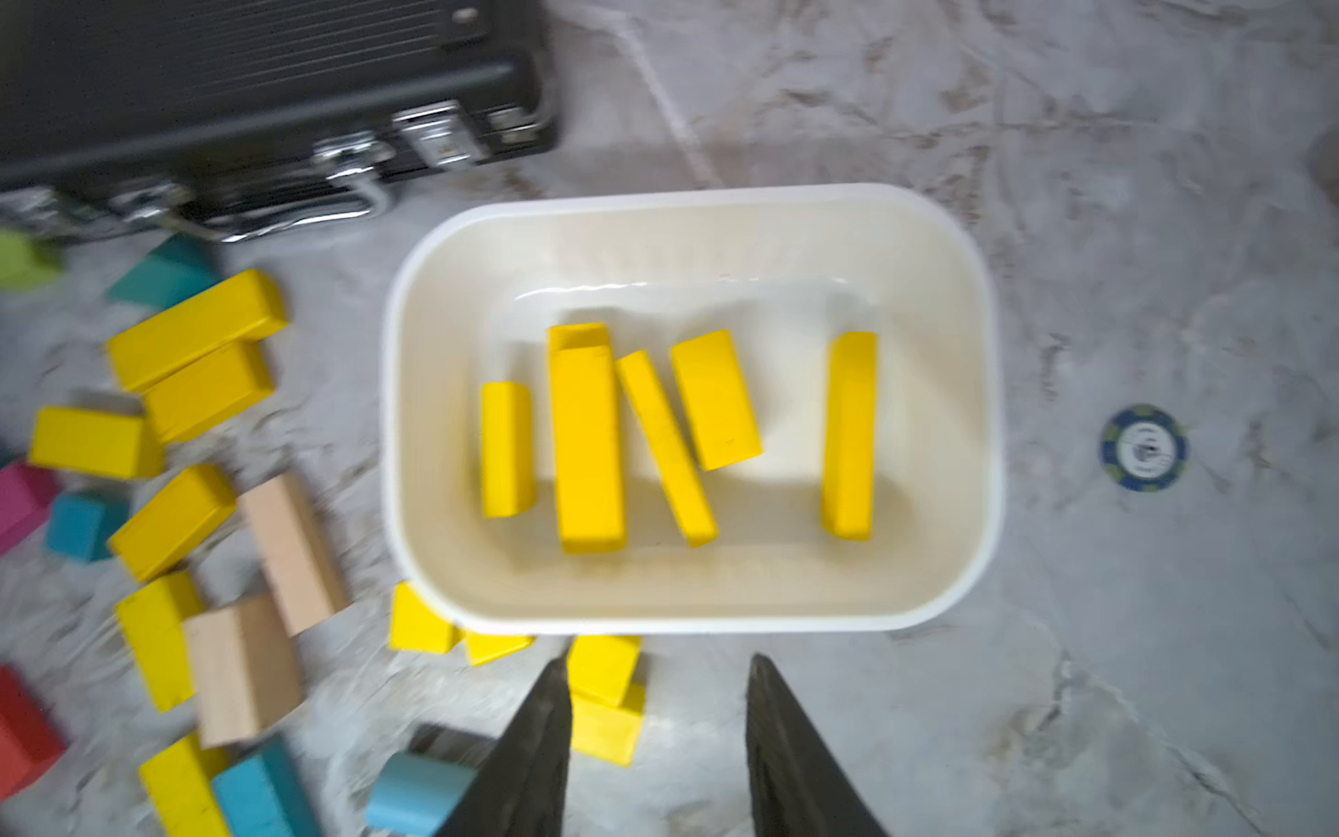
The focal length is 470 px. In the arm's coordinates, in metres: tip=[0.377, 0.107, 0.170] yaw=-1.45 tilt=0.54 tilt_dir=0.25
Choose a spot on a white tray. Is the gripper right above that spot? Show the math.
White tray: pixel (689, 612)
Spot straight below the gripper: (684, 543)
Gap right in the image ≈ 0.003 m
Gap up in the image ≈ -0.015 m
Image right, in the arm's axes = (cos(yaw), sin(yaw)) = (cos(-1.45), sin(-1.45)) = (0.121, -0.993)
Image up, in the arm's axes = (-sin(yaw), cos(yaw)) = (0.993, 0.121)
Move = gap right · image right + gap up · image up = 0.003 · (0.121, -0.993) + (-0.015) · (0.993, 0.121) = (-0.015, -0.005) m
Goal = tip + move = (0.377, 0.107) + (-0.015, -0.005) = (0.362, 0.102) m
Length of the move = √((-0.015)² + (-0.005)²) = 0.016 m
Lined up (within 0.02 m)? 0.016 < 0.02, so yes
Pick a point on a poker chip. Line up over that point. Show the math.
Poker chip: pixel (1144, 448)
Spot straight below the gripper: (684, 543)
Gap right in the image ≈ 0.230 m
Gap up in the image ≈ 0.048 m
Image right, in the arm's axes = (cos(yaw), sin(yaw)) = (cos(-1.45), sin(-1.45)) = (0.121, -0.993)
Image up, in the arm's axes = (-sin(yaw), cos(yaw)) = (0.993, 0.121)
Move = gap right · image right + gap up · image up = 0.230 · (0.121, -0.993) + 0.048 · (0.993, 0.121) = (0.075, -0.223) m
Goal = tip + move = (0.377, 0.107) + (0.075, -0.223) = (0.452, -0.116) m
Length of the move = √(0.075² + (-0.223)²) = 0.235 m
Lined up before moving (within 0.02 m)? 0.235 ≥ 0.02, so no
